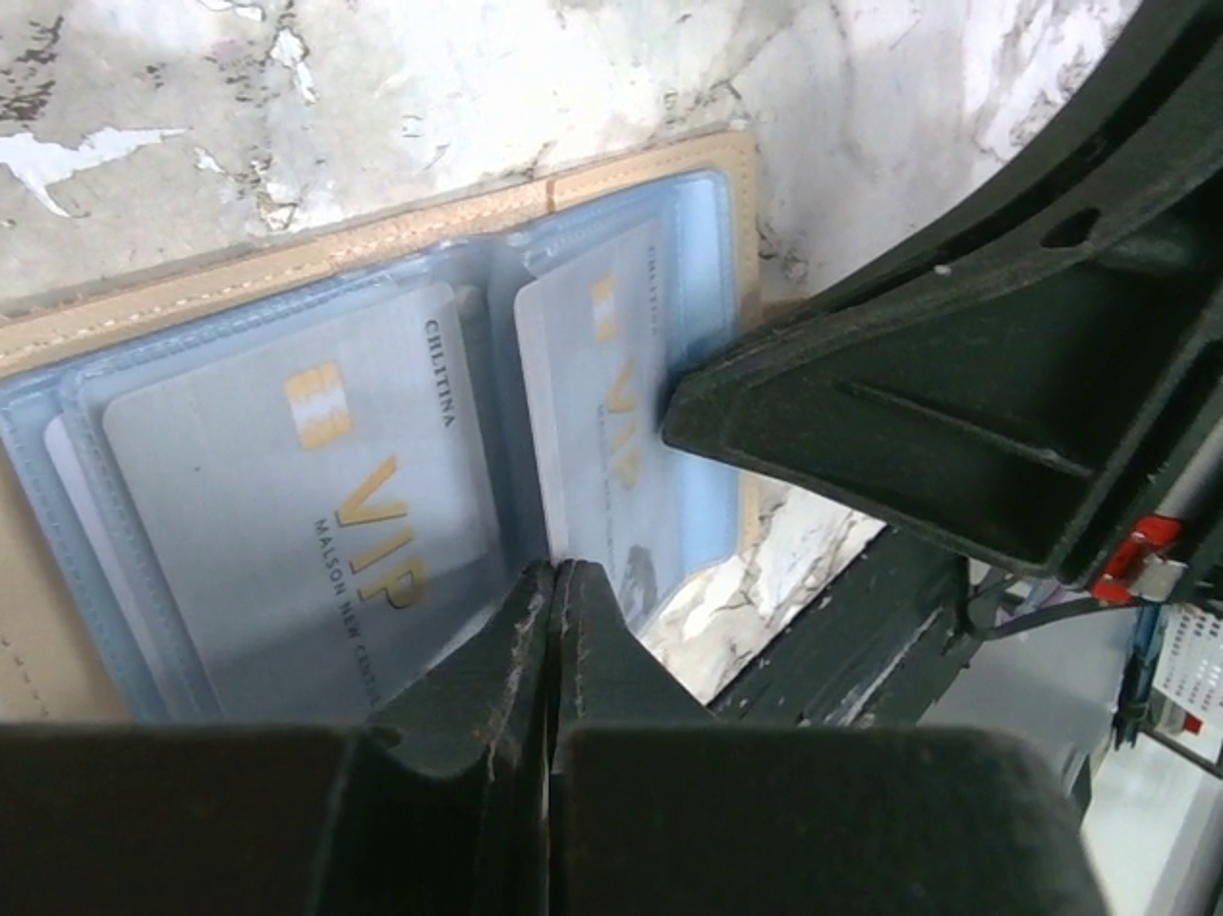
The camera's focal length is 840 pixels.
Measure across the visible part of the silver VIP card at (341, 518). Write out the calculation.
Actual span ~ 5.4 cm
Edge pixels: (166, 582), (486, 466)
Span in pixels = sqrt((486 - 166)**2 + (582 - 466)**2) = 340 px
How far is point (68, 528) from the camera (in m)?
0.102
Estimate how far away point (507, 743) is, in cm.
7.2
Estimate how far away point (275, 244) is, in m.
0.117
